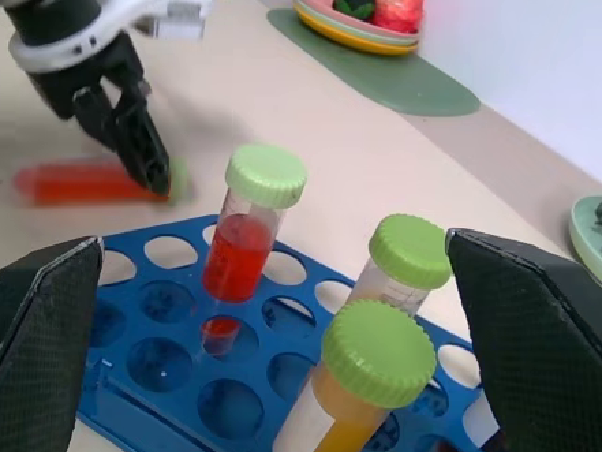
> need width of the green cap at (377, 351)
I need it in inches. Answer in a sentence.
It's about 1.3 in across.
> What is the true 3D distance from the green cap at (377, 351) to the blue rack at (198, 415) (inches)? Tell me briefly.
roughly 3.3 in
